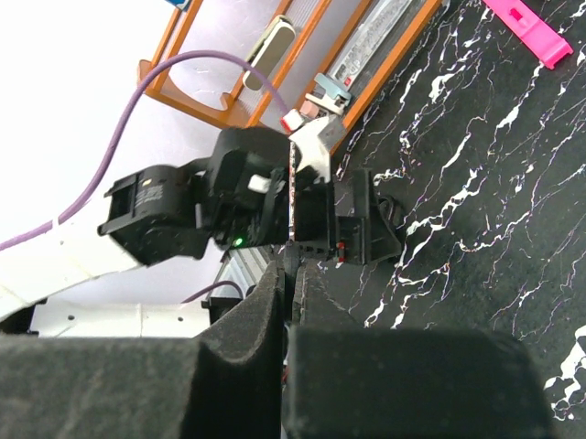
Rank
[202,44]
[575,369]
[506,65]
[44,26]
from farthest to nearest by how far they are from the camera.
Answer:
[202,44] → [44,26] → [506,65] → [575,369]

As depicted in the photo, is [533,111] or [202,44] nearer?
[533,111]

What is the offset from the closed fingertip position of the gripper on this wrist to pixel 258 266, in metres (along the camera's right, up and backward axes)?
(-0.064, -0.070, -0.609)

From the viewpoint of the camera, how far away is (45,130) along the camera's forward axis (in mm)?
639

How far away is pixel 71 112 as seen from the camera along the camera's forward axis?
0.643m

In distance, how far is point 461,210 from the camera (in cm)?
43.2

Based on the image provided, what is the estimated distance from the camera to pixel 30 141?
63.9 cm

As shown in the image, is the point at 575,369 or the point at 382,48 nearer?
the point at 575,369

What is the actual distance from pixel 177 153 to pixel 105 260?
1.274 ft

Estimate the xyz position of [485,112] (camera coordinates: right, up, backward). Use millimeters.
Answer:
(221, 122, -442)

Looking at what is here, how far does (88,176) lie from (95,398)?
0.748m

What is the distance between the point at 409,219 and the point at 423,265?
6.5 centimetres

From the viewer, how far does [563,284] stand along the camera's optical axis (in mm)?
327

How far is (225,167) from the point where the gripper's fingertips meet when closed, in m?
0.201

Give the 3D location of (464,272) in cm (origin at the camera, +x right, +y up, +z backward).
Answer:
(18.1, -5.5, -40.7)

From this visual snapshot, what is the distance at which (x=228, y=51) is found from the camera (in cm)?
68.6

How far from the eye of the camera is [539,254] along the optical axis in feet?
1.149

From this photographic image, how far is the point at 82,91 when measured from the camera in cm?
63.5

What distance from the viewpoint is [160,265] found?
833 mm

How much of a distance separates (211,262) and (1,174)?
0.401 meters

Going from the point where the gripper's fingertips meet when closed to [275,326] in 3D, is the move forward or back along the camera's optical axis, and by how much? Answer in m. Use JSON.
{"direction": "back", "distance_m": 0.064}

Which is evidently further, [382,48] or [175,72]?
[175,72]

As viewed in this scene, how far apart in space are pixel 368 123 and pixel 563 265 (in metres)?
0.358

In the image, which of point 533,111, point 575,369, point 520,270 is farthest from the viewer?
point 533,111

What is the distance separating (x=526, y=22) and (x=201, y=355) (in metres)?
0.513

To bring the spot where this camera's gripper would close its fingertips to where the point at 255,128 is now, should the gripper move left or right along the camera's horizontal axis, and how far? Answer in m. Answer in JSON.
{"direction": "left", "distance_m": 0.033}

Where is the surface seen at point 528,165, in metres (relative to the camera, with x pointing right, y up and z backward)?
(0.236, 0.055, -0.383)
